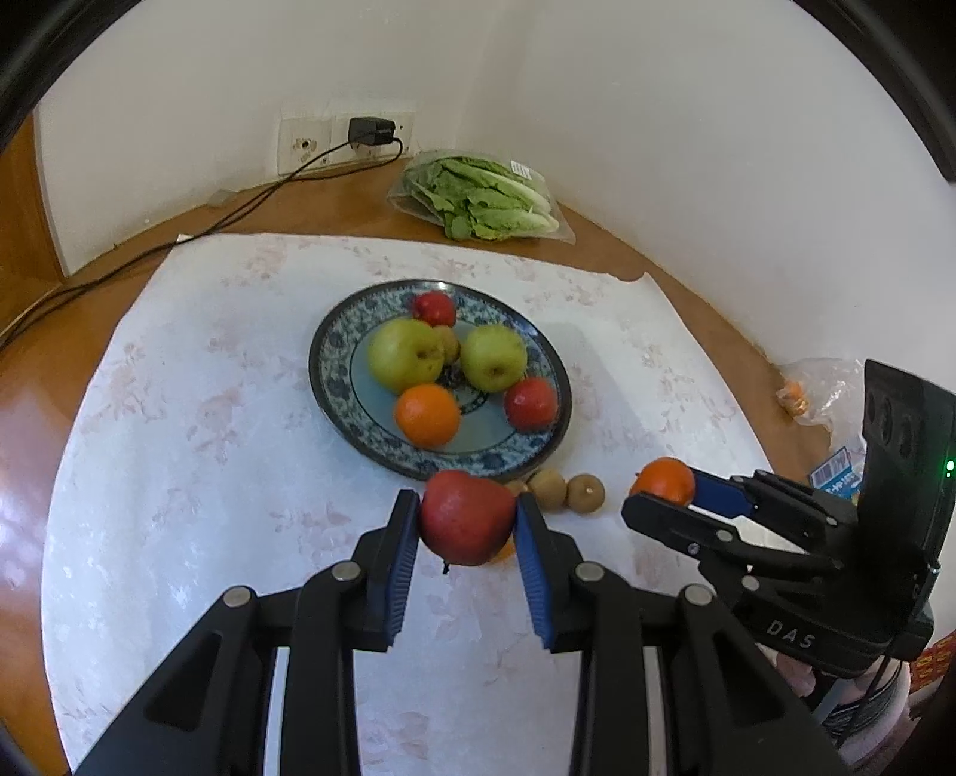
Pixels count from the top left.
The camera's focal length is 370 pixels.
Prompt: If you swept your eyes down from the top edge of the picture, which of the red apple or the wall socket would you come to first?
Response: the wall socket

Prompt: Pulled directly away from the camera, would the red apple lead the way ahead of the wall socket?
Response: no

